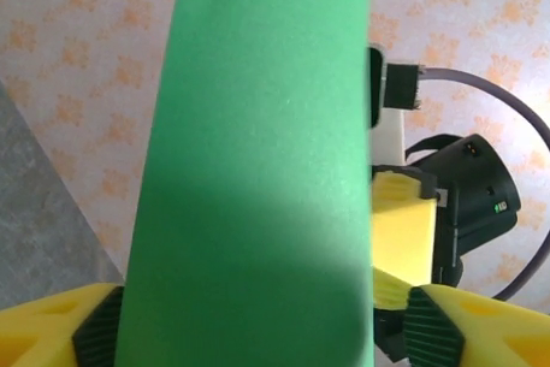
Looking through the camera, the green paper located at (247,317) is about 79 mm away.
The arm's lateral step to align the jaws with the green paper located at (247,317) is 3 mm left.
